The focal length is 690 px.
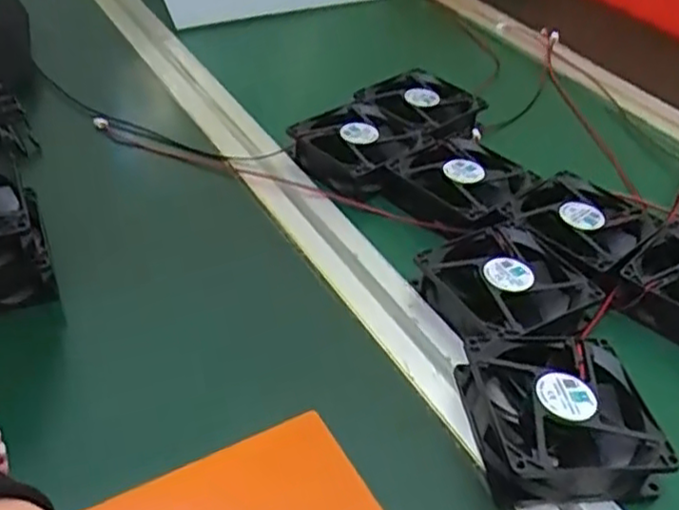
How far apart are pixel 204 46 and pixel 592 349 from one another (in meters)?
0.575

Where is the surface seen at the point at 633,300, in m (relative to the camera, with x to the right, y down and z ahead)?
(0.170, 0.026, 0.402)

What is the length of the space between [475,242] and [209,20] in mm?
397

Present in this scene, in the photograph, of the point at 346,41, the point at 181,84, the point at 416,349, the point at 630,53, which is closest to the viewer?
the point at 416,349

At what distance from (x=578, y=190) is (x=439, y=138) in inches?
4.19

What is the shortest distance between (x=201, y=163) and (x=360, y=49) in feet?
1.529

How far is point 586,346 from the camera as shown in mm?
355

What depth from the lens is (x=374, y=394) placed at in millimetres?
389

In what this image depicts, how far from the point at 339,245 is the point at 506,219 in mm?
106

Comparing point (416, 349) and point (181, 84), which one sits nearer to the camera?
point (416, 349)

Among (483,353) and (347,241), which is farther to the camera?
(347,241)

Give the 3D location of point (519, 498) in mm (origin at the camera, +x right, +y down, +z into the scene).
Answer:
(80, 108, 309)

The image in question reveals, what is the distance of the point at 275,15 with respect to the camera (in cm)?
75.0

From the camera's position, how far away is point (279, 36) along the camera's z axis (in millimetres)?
808

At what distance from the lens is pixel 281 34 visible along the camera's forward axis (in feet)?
2.630

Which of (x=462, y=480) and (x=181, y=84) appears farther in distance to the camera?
(x=181, y=84)

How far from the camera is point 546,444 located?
1.014 ft

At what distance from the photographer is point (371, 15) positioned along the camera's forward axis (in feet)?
2.716

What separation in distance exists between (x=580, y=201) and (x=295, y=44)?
497mm

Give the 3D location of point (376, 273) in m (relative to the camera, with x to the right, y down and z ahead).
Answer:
(0.022, 0.011, 0.427)

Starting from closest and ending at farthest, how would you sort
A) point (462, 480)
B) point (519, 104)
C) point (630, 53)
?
point (462, 480) → point (519, 104) → point (630, 53)

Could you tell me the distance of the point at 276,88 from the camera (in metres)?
0.972

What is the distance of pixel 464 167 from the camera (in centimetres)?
47.8
